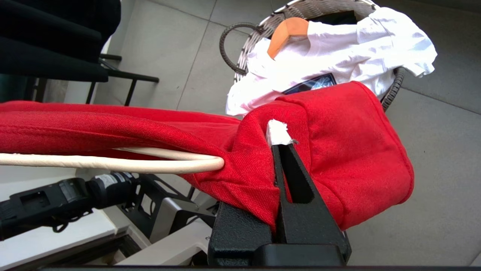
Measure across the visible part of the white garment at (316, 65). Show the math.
Real size ≈ 41.9 cm
Endpoints: (239, 81), (431, 43)
Apparent size = √((431 − 239)² + (81 − 43)²) = 196 px
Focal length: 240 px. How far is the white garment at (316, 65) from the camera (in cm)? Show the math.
Distance from the camera = focal length × real size ÷ apparent size = 240 × 41.9 ÷ 196 = 51.3 cm
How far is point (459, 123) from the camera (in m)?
0.68
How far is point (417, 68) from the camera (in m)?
0.43
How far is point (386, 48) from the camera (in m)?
0.45
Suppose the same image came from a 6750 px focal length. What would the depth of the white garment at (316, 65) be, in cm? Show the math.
Distance from the camera = focal length × real size ÷ apparent size = 6750 × 41.9 ÷ 196 = 1443.0 cm
